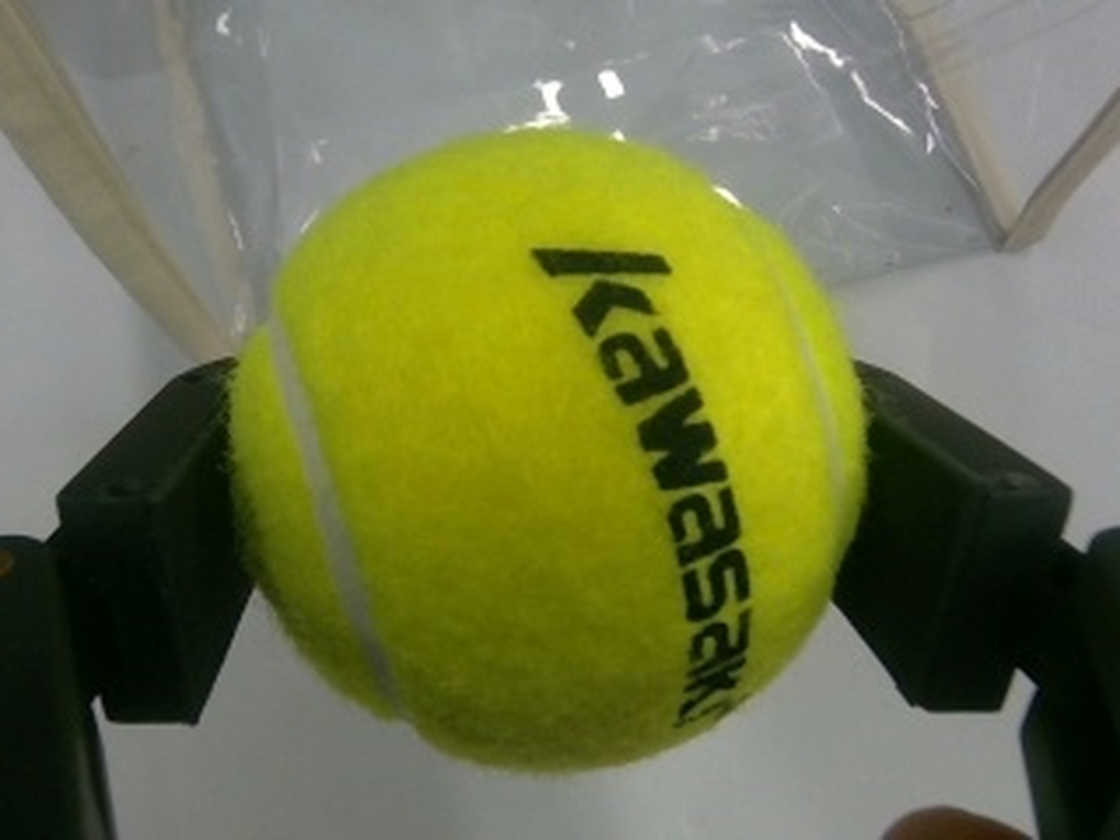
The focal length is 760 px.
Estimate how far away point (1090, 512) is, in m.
0.22
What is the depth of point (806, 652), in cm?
21.3
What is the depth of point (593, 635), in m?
0.06
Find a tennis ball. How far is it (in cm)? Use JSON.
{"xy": [547, 414], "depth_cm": 6.0}
